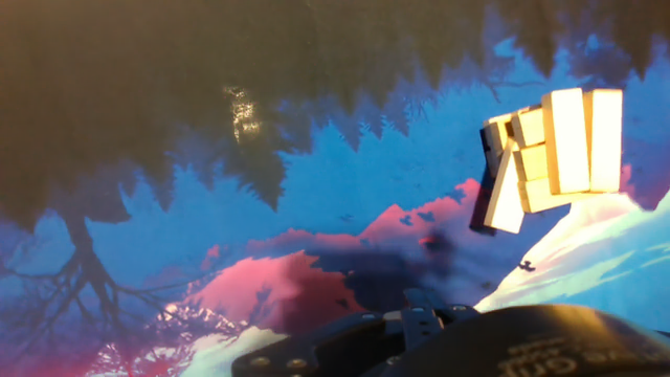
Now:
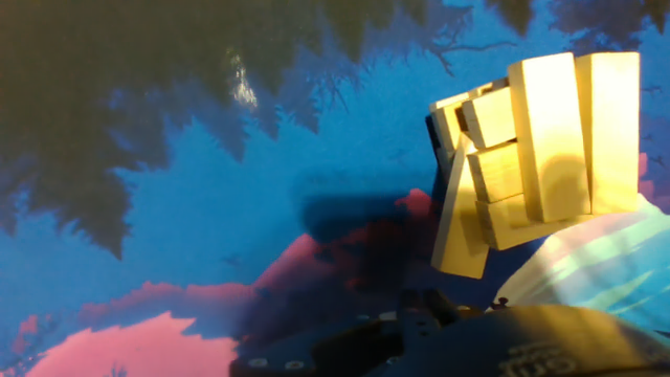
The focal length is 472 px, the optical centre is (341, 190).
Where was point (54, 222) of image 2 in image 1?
[237, 183]
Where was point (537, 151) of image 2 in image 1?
[558, 150]
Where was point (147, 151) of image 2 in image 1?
[298, 141]
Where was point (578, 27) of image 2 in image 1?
[585, 74]
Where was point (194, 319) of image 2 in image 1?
[318, 257]
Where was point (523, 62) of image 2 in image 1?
[552, 92]
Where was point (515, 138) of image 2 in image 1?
[544, 141]
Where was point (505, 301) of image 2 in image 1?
[529, 263]
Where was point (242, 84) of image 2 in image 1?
[360, 100]
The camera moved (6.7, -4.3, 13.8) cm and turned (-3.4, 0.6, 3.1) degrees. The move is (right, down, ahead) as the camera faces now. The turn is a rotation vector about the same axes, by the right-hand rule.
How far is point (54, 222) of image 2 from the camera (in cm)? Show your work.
In image 1: (237, 183)
Lens distortion: small
With the camera's turn undone = (237, 183) rotated by (3.4, -0.6, -3.1) degrees = (231, 161)
Disparity in x = 231 − 54 = 177 px
Pixels from centre = 231 − 341 = -110 px
Depth = (focal length × move right − pixels from centre × move ahead) ÷ disparity = (472 × 6.7 − (-110) × 13.8) ÷ 177 = (3162.4 − (-1518)) ÷ 177 = 4680.4 ÷ 177 = 26.4 cm
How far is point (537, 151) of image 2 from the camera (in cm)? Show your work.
In image 1: (558, 150)
Lens distortion: small
With the camera's turn undone = (558, 150) rotated by (3.4, -0.6, -3.1) degrees = (550, 110)
Disparity in y = 110 − 151 = -41 px
Pixels from centre = 110 − 190 = -80 px
Depth = (focal length × move down − pixels from centre × move ahead) ÷ disparity = (472 × (-4.3) − (-80) × 13.8) ÷ (-41) = (-2029.6 − (-1104)) ÷ (-41) = -925.6 ÷ (-41) = 22.6 cm
